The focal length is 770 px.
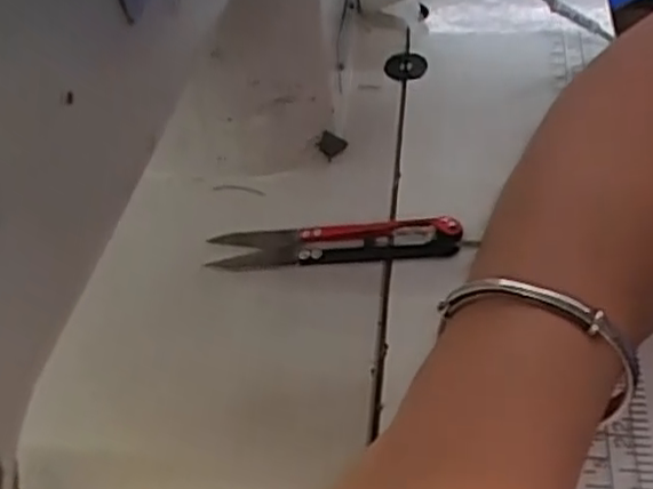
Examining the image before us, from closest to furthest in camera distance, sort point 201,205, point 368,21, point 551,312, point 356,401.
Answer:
point 551,312, point 356,401, point 201,205, point 368,21

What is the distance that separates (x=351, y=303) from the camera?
316 millimetres

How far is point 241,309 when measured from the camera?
0.319 m

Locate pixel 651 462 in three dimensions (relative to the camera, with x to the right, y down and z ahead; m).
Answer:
(0.112, 0.075, 0.264)

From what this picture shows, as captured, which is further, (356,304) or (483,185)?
(483,185)

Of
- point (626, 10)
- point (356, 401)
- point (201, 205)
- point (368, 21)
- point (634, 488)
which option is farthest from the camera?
point (626, 10)

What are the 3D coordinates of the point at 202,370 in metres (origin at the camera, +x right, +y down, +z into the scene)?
(-0.049, 0.050, 0.306)

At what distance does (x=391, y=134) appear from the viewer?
39.0 centimetres

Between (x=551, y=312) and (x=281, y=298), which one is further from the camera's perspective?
(x=281, y=298)

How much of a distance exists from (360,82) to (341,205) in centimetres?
7.7

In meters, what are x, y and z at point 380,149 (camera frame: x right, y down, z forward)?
(0.026, -0.047, 0.378)

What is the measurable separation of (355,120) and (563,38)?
0.406 ft

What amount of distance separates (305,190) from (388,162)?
4.3cm

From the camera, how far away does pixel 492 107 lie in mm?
433

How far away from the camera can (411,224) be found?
1.067 ft

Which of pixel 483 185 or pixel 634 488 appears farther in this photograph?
pixel 483 185

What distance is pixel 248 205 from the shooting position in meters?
0.358

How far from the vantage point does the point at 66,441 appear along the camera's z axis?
278 millimetres

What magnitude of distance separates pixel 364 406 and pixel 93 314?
11.7cm

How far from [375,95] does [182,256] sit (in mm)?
140

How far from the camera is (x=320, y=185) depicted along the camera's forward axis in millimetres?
368

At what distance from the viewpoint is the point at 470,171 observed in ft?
1.196

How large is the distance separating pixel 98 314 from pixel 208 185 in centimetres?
7.9
